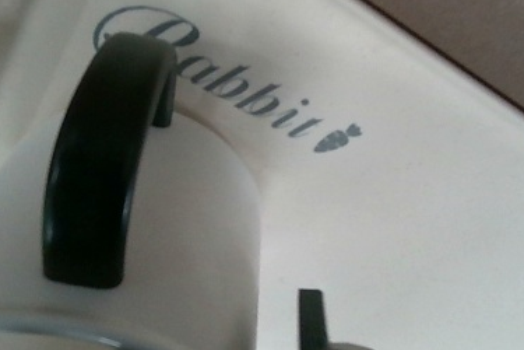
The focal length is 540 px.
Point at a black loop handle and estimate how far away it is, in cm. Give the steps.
Position in the image: (125, 90)
Edges: (66, 284), (142, 36)
Span in pixels = √((142 − 66)² + (284 − 36)²) = 259 px
Physical span ≈ 5.2 cm
Distance from the camera = focal length × physical span ÷ span in pixels = 540 × 5.2 ÷ 259 = 10.8 cm
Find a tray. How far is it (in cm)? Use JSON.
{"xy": [464, 241], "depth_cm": 20.5}
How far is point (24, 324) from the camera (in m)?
0.097
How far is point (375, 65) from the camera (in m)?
0.160
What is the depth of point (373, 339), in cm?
24.4
